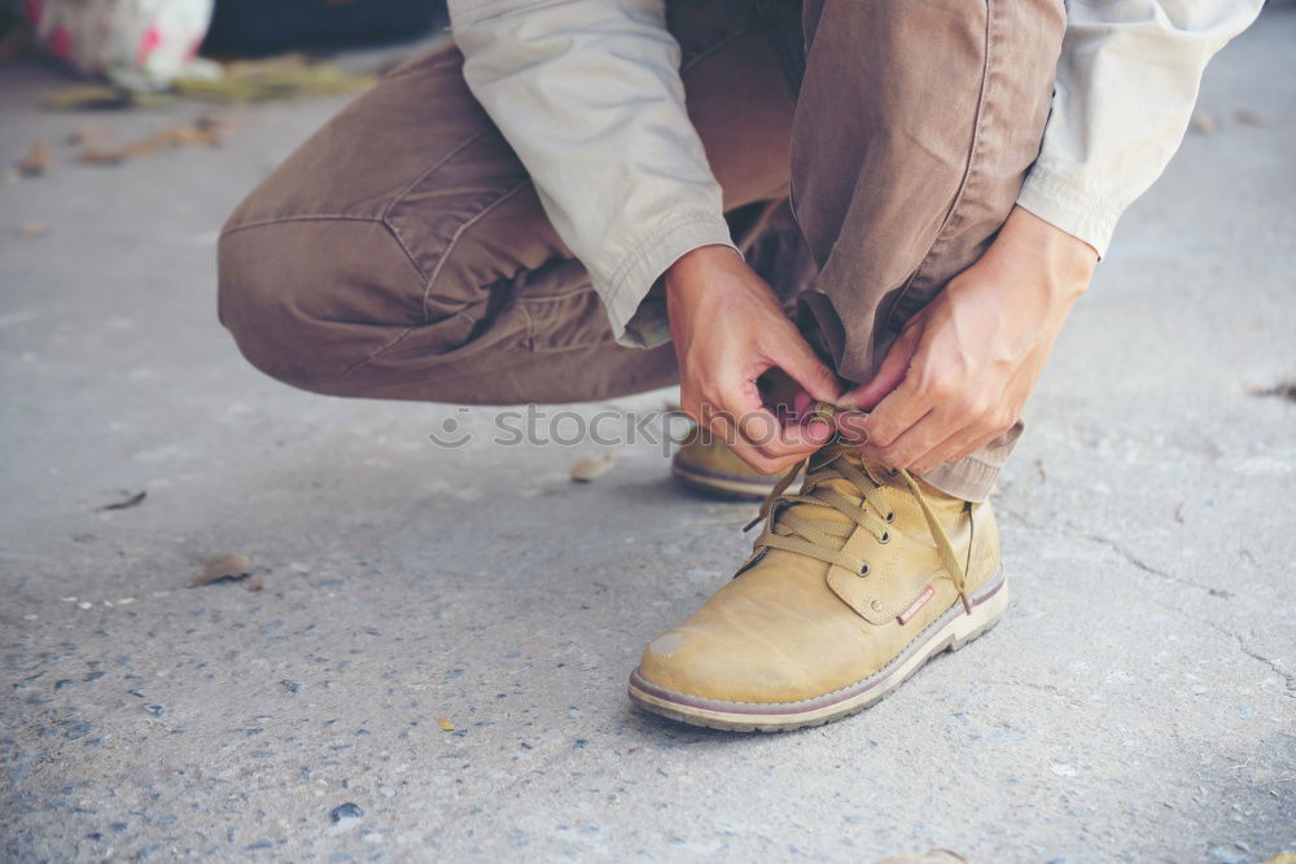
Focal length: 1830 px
the tan leather boot at pixel (830, 604) camera range ... 47.0 inches
the sleeve cuff at pixel (646, 272) depth from viewpoint ... 47.0 inches
